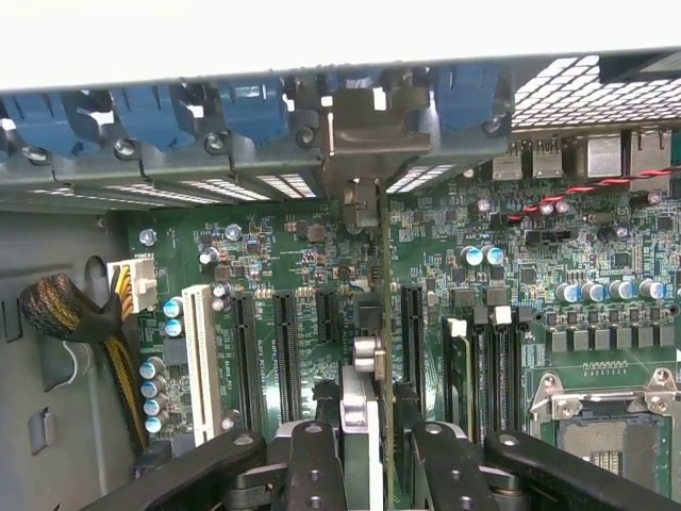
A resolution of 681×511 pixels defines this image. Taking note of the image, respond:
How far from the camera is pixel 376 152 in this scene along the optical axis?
0.093 m

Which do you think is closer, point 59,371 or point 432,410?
point 59,371

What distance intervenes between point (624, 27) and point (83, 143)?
9.5 cm

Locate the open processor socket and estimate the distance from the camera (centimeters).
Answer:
(612,421), 20.5 centimeters

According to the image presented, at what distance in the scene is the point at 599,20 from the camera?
0.050 meters

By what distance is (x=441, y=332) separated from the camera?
20.4 centimetres

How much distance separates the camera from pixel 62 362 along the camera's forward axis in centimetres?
15.8

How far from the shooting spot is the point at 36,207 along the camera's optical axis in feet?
0.445

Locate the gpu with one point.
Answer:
[381, 350]

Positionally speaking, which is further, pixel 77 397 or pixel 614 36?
pixel 77 397

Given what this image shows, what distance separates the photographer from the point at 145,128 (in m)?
0.081

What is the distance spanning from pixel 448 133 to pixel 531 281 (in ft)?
0.445

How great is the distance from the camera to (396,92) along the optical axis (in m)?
0.090

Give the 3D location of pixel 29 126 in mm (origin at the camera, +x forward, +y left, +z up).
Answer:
(80, 60, 26)

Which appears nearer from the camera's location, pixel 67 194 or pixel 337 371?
pixel 67 194

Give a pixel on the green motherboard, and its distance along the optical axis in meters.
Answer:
[531,266], 0.202 meters

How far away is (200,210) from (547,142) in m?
0.161

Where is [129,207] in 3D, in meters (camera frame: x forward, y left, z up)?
(0.178, 0.090, 0.023)

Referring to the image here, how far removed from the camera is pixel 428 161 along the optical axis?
101 mm

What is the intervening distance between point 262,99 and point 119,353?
158mm
